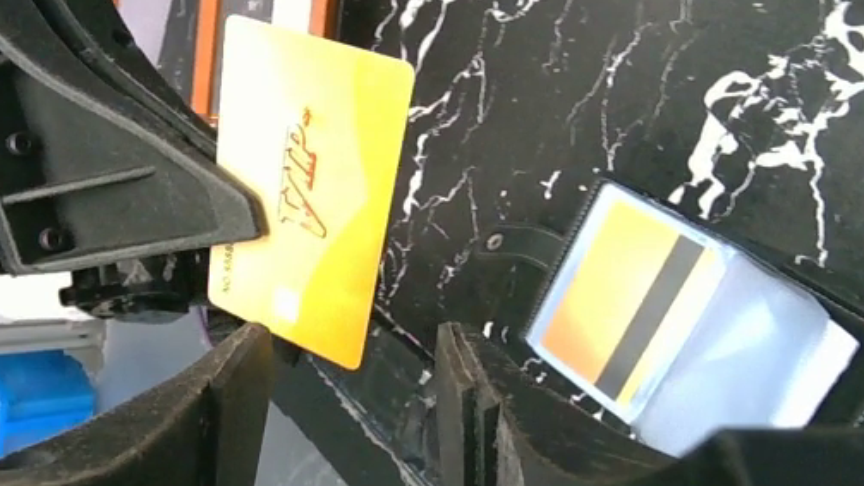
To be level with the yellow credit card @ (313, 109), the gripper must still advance 52 mm.
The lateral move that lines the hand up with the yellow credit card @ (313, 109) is 10 mm to the left.
